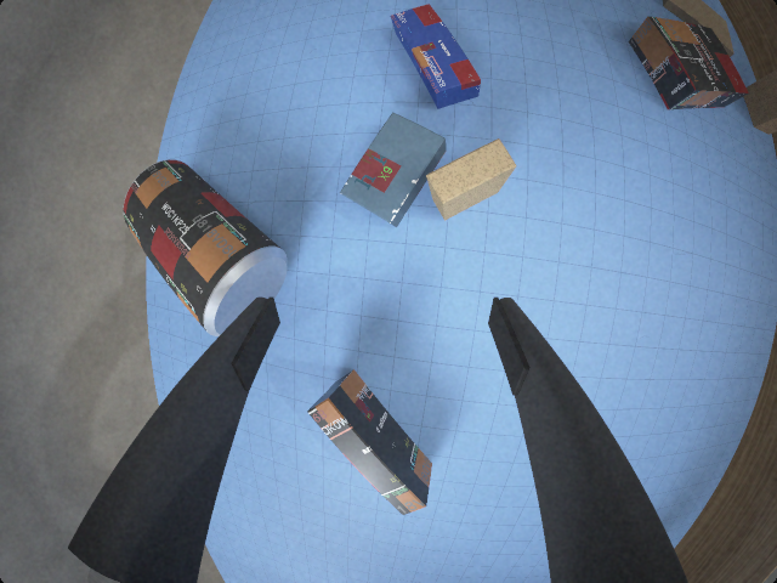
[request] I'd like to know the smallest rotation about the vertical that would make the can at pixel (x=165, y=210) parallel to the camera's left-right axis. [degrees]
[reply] 37
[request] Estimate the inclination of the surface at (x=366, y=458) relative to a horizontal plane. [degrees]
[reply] 0
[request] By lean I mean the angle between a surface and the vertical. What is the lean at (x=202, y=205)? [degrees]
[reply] 31
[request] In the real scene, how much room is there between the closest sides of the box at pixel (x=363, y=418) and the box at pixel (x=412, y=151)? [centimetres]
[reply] 9.3
